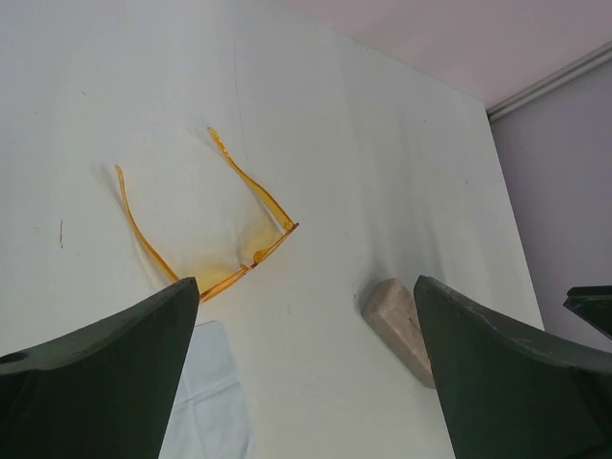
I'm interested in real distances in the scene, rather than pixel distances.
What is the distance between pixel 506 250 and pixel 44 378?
0.85 metres

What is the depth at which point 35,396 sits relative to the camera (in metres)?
0.06

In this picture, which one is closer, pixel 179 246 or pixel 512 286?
pixel 179 246

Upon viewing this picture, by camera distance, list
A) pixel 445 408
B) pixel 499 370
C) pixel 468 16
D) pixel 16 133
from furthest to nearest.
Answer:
pixel 468 16
pixel 16 133
pixel 445 408
pixel 499 370

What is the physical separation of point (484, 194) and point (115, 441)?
2.698 feet

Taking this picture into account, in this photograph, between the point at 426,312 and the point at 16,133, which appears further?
the point at 16,133

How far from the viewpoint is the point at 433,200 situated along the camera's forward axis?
0.67m

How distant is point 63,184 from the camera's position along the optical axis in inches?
13.09

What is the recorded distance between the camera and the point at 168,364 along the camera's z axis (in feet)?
0.39

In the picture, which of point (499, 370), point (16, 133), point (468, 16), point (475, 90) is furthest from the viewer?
point (475, 90)

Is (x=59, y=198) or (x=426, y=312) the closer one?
(x=426, y=312)

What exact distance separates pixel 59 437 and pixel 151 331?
40 millimetres

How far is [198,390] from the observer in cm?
35.0

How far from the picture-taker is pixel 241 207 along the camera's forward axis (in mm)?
433

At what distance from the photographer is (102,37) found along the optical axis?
392 millimetres

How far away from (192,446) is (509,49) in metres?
0.85

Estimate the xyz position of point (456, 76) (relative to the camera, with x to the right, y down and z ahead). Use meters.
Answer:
(0.324, -0.329, 0.805)

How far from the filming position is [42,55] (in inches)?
13.87

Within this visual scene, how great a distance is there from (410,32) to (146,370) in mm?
719

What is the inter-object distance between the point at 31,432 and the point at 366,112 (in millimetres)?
624

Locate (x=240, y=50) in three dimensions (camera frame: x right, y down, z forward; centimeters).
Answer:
(-8.7, -23.7, 49.9)

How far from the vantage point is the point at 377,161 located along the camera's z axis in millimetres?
603

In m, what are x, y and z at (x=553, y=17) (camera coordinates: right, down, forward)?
(0.443, -0.378, 0.667)
